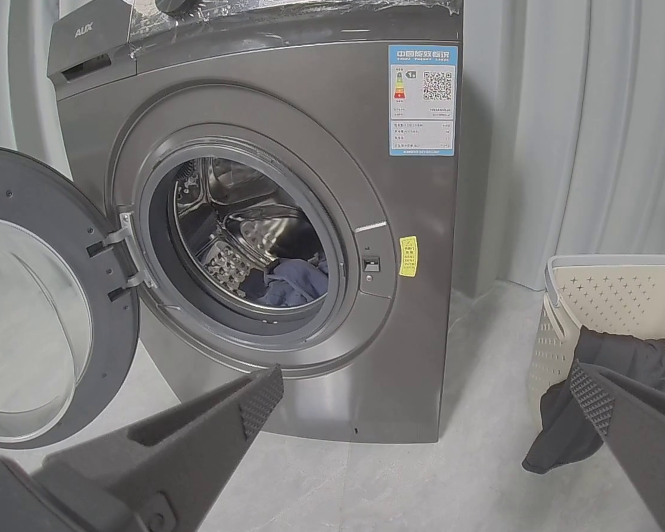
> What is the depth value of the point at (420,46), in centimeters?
23.4
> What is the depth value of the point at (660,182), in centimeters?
60.9
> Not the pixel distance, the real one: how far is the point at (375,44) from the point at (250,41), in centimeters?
13.1
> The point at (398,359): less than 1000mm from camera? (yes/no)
Yes
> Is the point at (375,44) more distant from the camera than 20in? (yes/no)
No
